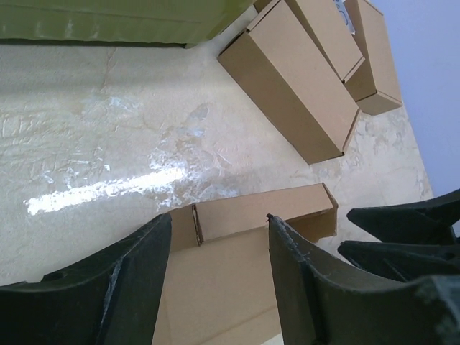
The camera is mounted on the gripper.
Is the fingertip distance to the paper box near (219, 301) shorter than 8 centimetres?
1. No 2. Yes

1

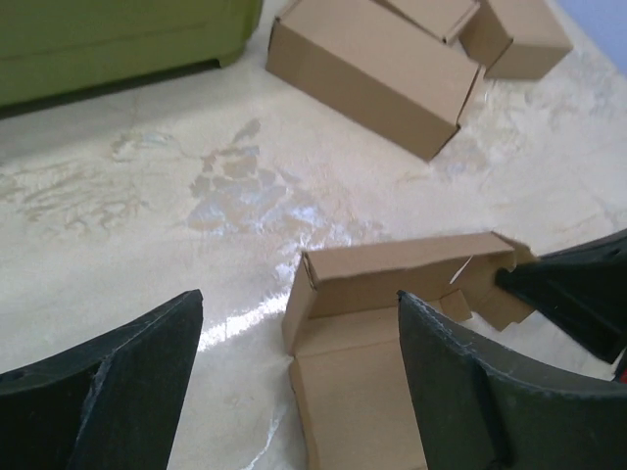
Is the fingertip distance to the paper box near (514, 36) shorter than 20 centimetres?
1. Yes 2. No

2

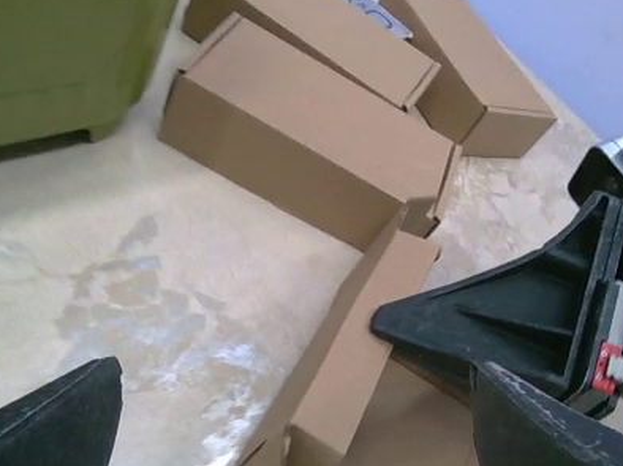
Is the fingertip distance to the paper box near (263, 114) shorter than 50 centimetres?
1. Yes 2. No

1

